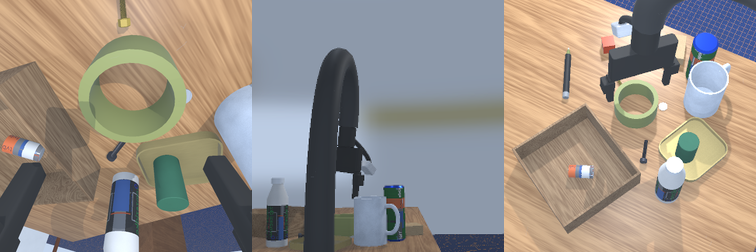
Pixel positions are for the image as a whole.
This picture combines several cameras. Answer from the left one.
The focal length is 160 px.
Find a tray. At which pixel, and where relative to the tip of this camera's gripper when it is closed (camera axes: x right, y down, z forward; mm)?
(184,153), offset (91, 15, 137)

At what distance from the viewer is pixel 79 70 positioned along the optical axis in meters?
0.174

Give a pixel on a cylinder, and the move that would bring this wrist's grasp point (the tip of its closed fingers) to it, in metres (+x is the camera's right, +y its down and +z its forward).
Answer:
[169, 184], offset (0.059, 0.050, 0.104)

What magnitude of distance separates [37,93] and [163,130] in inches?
5.31

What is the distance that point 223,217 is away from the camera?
229.6 cm

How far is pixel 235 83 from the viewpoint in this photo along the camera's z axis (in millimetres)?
173

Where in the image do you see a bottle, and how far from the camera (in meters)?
(123, 214), 0.236 meters

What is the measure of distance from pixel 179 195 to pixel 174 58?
16.2cm

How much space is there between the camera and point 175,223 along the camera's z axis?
4.287 feet

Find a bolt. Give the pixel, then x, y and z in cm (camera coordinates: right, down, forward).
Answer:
[123,18], at (-0.2, -9.1, 13.5)

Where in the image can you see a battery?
(23, 148)

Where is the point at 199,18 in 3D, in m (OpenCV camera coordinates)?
(0.063, -0.093, 0.138)

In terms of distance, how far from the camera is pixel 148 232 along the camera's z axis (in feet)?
3.490

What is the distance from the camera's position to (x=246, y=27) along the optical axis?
140 mm

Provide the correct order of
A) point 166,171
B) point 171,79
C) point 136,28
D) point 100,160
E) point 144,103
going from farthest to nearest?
point 100,160
point 166,171
point 144,103
point 136,28
point 171,79

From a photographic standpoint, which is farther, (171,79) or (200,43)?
(200,43)

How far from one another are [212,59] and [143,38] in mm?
74

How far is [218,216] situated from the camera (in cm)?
229.5

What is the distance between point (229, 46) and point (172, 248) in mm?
1365

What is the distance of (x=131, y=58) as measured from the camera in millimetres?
117

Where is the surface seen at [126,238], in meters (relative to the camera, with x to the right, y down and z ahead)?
(0.000, 0.151, 0.215)

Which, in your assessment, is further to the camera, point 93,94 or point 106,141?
point 106,141

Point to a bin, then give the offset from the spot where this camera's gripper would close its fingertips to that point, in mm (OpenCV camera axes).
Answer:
(50, 132), offset (-82, -19, 66)
